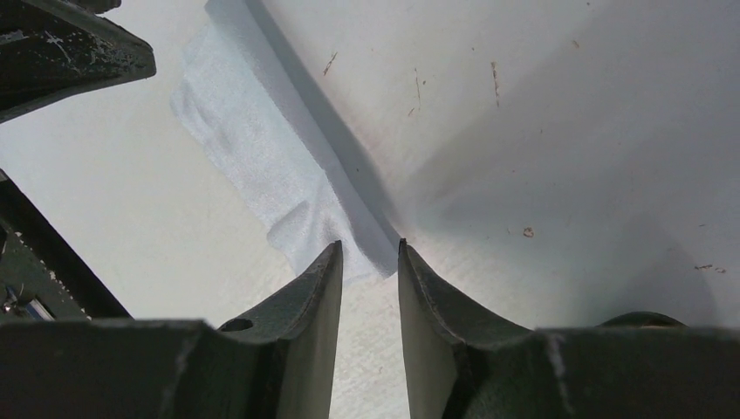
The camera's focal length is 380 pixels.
Along the camera's viewing axis, the cloth at 263,167 is 0.185 m out.
The camera sees the spot at pixel 409,175 at a depth of 0.158 m.
Along the camera's viewing axis, the spot at pixel 272,285 is 0.207 m out.
The range from the camera to the spot at pixel 240,186 is 0.194 m.
From where the picture was taken, the spot at pixel 108,257 is about 0.258 m away.
The depth of the spot at pixel 301,77 is 0.163 m.
